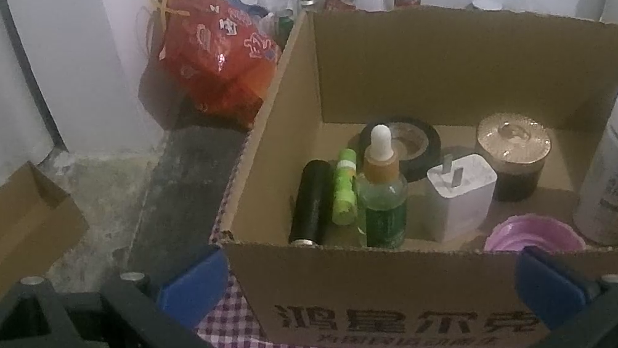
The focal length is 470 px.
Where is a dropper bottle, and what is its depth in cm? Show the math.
Position in the image: (382, 188)
Edges: (357, 186), (406, 186)
Size in pixels = 406 − 357 = 49 px
Physical size ≈ 2.9 cm
Distance from the camera = focal length × physical size ÷ size in pixels = 470 × 2.9 ÷ 49 = 27.8 cm
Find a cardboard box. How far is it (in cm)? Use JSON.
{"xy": [2, 238], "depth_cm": 94.1}
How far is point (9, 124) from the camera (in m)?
1.01
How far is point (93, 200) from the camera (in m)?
1.04
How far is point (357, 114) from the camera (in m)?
0.40
